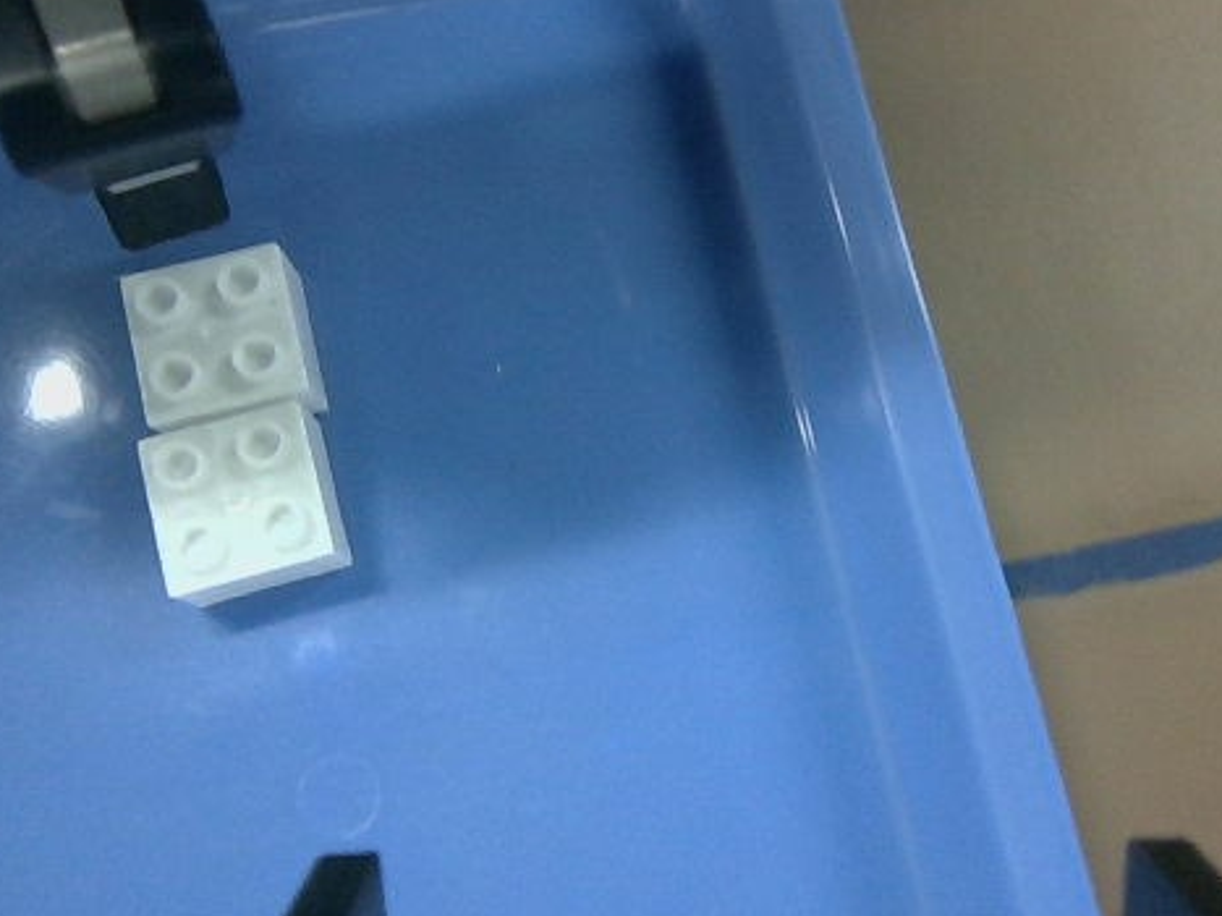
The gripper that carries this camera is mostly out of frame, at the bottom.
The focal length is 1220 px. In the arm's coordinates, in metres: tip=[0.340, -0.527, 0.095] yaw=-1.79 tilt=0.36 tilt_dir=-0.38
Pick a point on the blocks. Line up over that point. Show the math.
Blocks: at (228, 414)
Where the gripper would land: (689, 824)
Offset right in the image: about -0.093 m
Offset up in the image: about 0.083 m
Image right, in the arm's axes = (cos(yaw), sin(yaw)) = (cos(-1.79), sin(-1.79)) = (-0.217, -0.976)
Image up, in the arm's axes = (-sin(yaw), cos(yaw)) = (0.976, -0.217)
Move = offset right * image right + offset up * image up = -0.093 * (-0.217, -0.976) + 0.083 * (0.976, -0.217) = (0.101, 0.073) m
Goal = tip + move = (0.340, -0.527) + (0.101, 0.073) = (0.441, -0.454) m
Distance to move = sqrt(0.101^2 + 0.073^2) = 0.125 m
Already lined up (within 0.02 m)? 0.125 >= 0.02, so no
